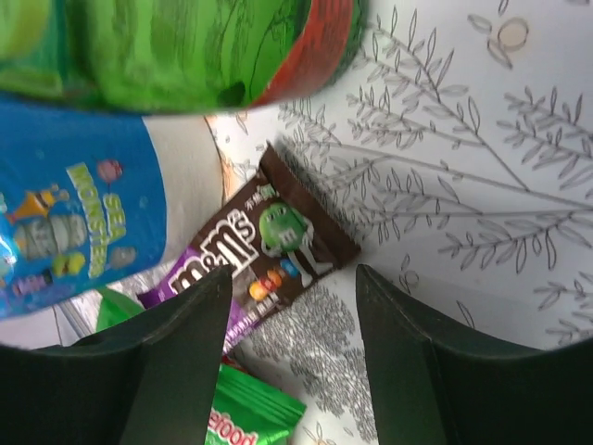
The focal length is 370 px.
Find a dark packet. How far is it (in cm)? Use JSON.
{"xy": [272, 231], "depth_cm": 16.2}
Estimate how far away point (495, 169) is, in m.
0.11
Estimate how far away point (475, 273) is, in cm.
12.0
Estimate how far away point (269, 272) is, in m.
0.17
